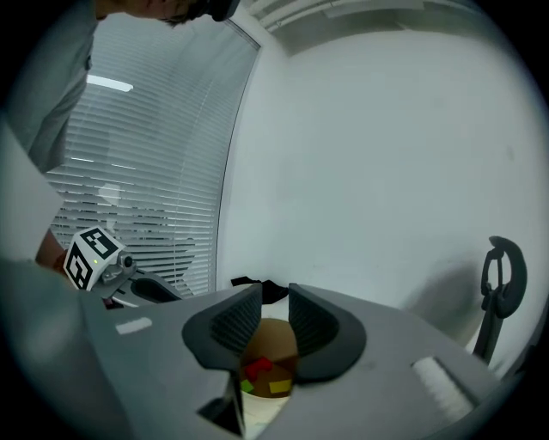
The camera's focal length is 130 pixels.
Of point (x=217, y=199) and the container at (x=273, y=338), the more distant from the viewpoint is point (x=217, y=199).
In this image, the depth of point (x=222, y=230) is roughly 49.6 centimeters.
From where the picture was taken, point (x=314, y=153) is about 57.5 centimeters away.
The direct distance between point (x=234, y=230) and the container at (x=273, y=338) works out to 41.5 centimeters.
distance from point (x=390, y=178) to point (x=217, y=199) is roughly 68.0 centimeters
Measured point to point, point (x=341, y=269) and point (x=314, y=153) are 54.5 centimeters apart.
